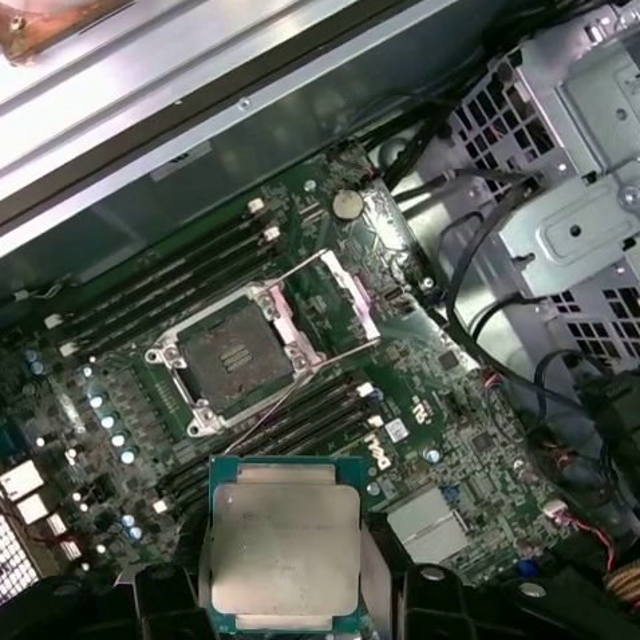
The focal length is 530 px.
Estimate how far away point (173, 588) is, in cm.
10.1
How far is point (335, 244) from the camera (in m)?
0.353
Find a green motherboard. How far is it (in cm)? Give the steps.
Location: (273, 331)
Endpoints: (65, 545), (451, 343)
Apparent size = √((451 − 65)² + (545 − 343)²) = 436 px
Physical size ≈ 28.2 cm
Distance = focal length × physical size ÷ apparent size = 530 × 28.2 ÷ 436 = 34.3 cm
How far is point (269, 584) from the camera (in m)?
0.152
